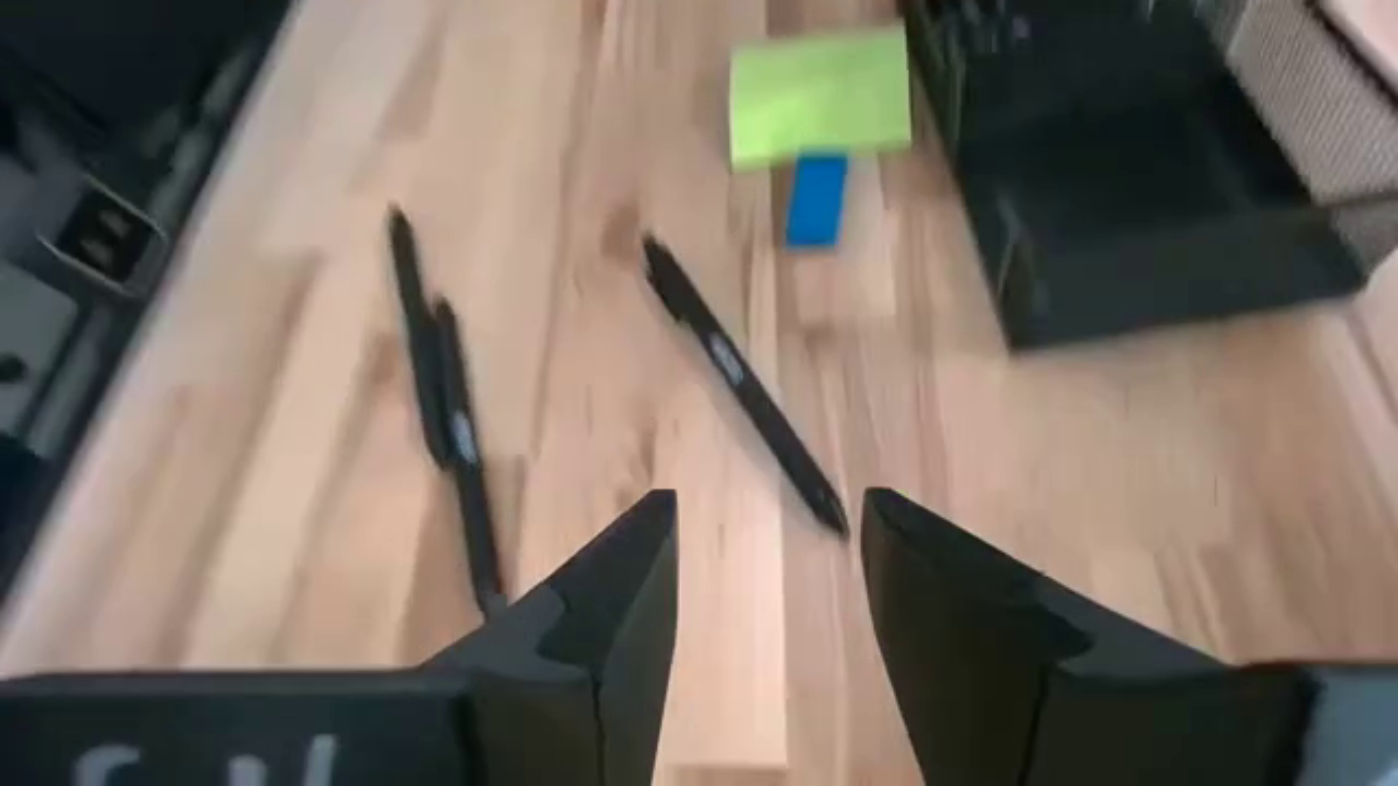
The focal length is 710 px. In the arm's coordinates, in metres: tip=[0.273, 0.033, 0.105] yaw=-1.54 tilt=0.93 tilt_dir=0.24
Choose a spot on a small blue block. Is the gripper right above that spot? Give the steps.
Small blue block: at (818, 193)
Where the gripper would land: (852, 659)
Error right in the image ≈ 0.005 m, after correcting for the viewing angle (in raw pixels, the point is left of the landing spot)
Error up in the image ≈ 0.171 m
Image right, in the arm's axes = (cos(yaw), sin(yaw)) = (cos(-1.54), sin(-1.54)) = (0.031, -1.000)
Image up, in the arm's axes = (-sin(yaw), cos(yaw)) = (1.000, 0.031)
Move = error right × image right + error up × image up = 0.005 × (0.031, -1.000) + 0.171 × (1.000, 0.031) = (0.171, 0.000) m
Target = tip + move = (0.273, 0.033) + (0.171, 0.000) = (0.444, 0.033) m
Length of the move = √(0.171² + 0.000²) = 0.171 m
Lined up (within 0.02 m)? 0.171 ≥ 0.02, so no
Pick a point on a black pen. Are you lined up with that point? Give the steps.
Black pen: at (671, 284)
Where the gripper would land: (852, 659)
Error right in the image ≈ -0.055 m
Error up in the image ≈ 0.139 m
Image right, in the arm's axes = (cos(yaw), sin(yaw)) = (cos(-1.54), sin(-1.54)) = (0.031, -1.000)
Image up, in the arm's axes = (-sin(yaw), cos(yaw)) = (1.000, 0.031)
Move = error right × image right + error up × image up = -0.055 × (0.031, -1.000) + 0.139 × (1.000, 0.031) = (0.137, 0.059) m
Target = tip + move = (0.273, 0.033) + (0.137, 0.059) = (0.410, 0.092) m
Length of the move = √(0.137² + 0.059²) = 0.149 m
Lined up (within 0.02 m)? 0.149 ≥ 0.02, so no
